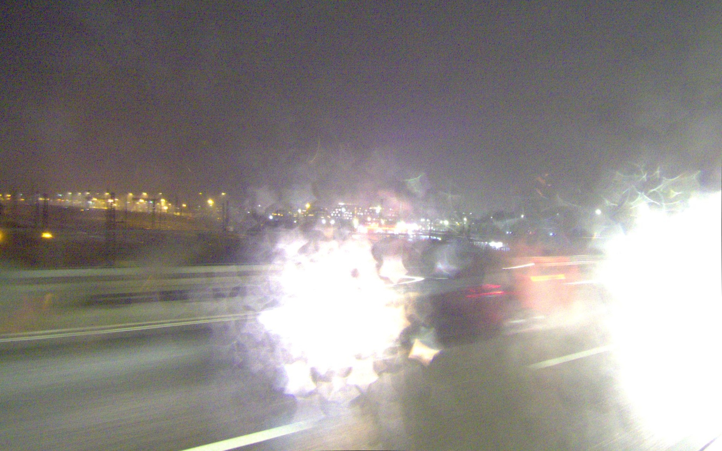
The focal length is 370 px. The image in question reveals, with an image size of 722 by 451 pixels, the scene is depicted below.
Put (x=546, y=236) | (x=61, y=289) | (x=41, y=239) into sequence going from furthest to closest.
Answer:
(x=546, y=236), (x=41, y=239), (x=61, y=289)

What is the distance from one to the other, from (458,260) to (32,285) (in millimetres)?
6068

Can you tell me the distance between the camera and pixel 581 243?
18.8 metres

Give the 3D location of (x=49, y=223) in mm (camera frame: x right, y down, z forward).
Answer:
(-6589, -103, 7767)

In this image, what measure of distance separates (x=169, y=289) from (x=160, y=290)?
0.15m

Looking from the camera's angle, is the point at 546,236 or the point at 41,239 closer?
the point at 41,239

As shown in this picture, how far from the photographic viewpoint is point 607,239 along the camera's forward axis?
67.9ft

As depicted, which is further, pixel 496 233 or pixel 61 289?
pixel 496 233

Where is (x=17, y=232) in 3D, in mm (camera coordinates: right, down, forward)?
(-7070, 76, 7547)

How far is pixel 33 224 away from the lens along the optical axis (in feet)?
24.9

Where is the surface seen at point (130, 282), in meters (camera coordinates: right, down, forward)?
(-3.71, 0.83, 5.89)

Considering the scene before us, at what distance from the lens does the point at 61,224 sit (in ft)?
25.7

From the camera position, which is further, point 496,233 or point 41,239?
point 496,233

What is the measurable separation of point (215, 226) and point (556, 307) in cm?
763

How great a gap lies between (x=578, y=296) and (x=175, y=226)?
371 inches

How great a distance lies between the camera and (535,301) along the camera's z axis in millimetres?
5622

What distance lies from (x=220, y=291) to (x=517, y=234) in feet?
41.0

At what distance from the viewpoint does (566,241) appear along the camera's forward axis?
17.9m

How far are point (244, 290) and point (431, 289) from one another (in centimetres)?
422

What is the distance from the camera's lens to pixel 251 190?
2668 centimetres

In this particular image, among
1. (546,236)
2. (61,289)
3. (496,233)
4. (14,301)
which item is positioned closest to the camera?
(14,301)

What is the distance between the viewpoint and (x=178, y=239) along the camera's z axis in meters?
8.86

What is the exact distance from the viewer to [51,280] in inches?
214
